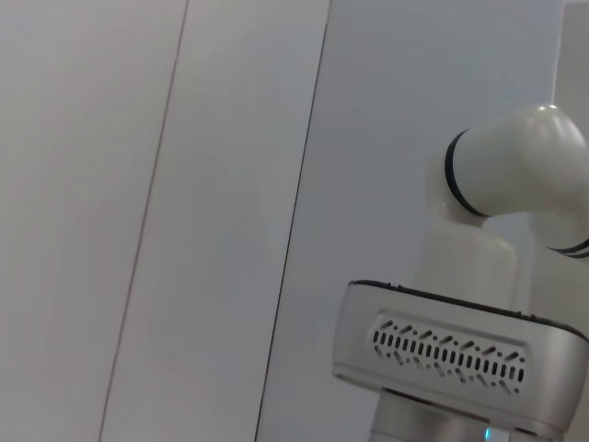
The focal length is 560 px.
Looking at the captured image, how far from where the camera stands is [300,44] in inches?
35.88

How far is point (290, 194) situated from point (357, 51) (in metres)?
0.281

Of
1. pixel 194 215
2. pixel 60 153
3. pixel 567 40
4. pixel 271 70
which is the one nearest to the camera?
pixel 60 153

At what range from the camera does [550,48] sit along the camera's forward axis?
896 millimetres

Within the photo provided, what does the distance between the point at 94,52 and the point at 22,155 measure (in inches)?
4.84

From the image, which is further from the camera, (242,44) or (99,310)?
(242,44)

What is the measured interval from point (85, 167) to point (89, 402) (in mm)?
225

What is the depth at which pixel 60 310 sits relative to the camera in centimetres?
50.0

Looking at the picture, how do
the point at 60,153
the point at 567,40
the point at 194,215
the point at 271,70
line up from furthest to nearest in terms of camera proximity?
1. the point at 567,40
2. the point at 271,70
3. the point at 194,215
4. the point at 60,153

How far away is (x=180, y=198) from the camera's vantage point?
650 mm

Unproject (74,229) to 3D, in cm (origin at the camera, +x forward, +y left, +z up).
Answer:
(50.9, 19.3, -0.6)

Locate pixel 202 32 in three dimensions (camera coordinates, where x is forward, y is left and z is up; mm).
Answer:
(666, 101, 226)

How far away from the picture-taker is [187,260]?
67.1 cm

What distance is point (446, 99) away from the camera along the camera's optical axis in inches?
36.11

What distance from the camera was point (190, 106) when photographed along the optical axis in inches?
25.80

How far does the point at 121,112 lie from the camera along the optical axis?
55.4 centimetres

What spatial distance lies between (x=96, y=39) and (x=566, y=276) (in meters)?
1.681

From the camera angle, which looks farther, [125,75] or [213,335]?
[213,335]

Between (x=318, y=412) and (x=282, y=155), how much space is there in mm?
403

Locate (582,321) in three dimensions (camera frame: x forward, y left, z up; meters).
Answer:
(1.762, -0.913, -0.306)

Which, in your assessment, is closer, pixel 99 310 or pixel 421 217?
pixel 99 310

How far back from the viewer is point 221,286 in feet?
2.453

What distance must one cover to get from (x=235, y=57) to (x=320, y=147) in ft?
0.878
